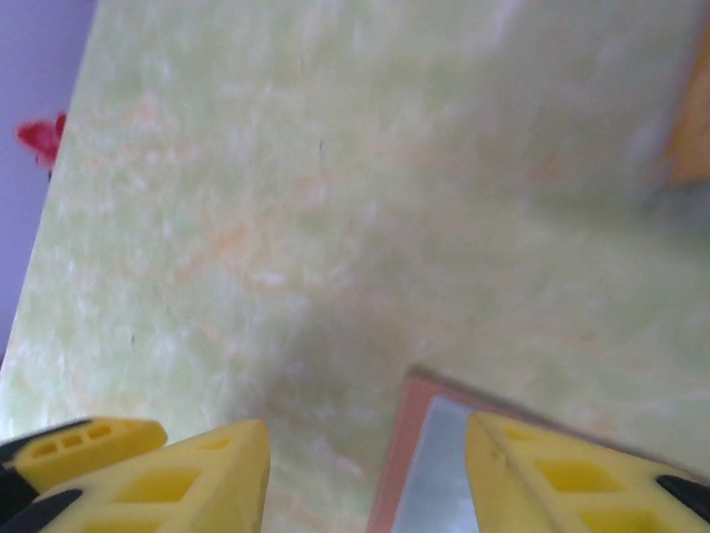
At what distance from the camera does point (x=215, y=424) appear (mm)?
293 mm
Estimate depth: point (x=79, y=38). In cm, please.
46.6 cm
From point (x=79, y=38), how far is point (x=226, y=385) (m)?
0.431 m
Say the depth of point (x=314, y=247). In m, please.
0.266 m
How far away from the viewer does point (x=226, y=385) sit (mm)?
291 mm
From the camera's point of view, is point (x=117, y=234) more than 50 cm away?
nope
